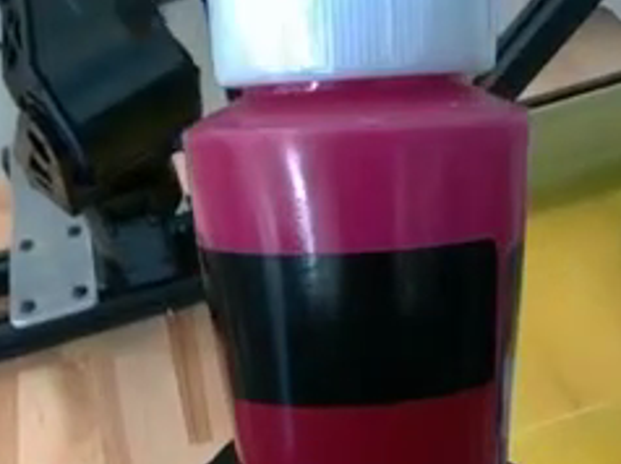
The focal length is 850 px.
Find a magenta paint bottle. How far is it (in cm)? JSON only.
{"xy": [361, 160], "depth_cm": 6.8}
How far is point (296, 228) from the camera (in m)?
0.07
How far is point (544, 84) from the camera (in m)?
0.56
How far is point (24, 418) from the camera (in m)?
0.45
